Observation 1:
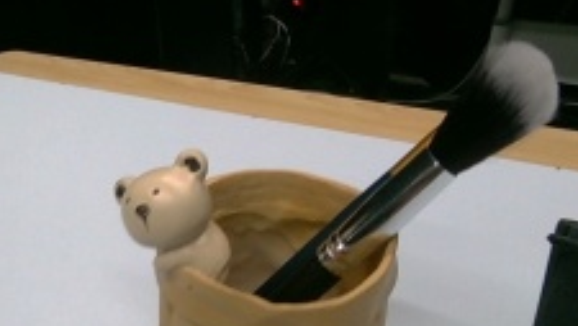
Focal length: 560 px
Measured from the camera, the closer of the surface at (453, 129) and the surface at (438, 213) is the surface at (453, 129).
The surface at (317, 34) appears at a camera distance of 201.7 cm.
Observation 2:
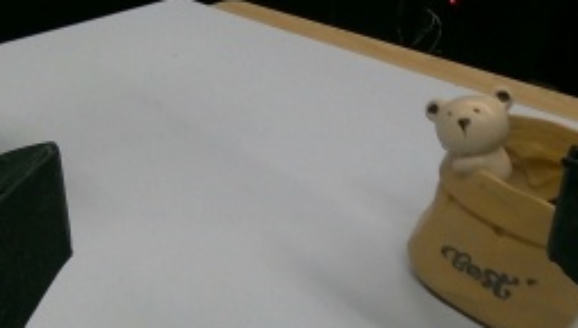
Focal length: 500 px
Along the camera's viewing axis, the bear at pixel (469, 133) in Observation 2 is 19.7 cm out.
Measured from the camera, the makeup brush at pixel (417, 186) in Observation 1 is 16.3 cm away.
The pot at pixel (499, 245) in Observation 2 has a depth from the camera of 20.6 cm.
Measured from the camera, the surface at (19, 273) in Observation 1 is 27.5 cm away.
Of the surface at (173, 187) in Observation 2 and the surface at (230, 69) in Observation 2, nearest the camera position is the surface at (173, 187) in Observation 2.
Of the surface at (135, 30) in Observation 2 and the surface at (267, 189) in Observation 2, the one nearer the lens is the surface at (267, 189) in Observation 2.
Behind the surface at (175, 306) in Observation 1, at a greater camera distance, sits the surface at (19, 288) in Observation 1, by 9.5 cm.
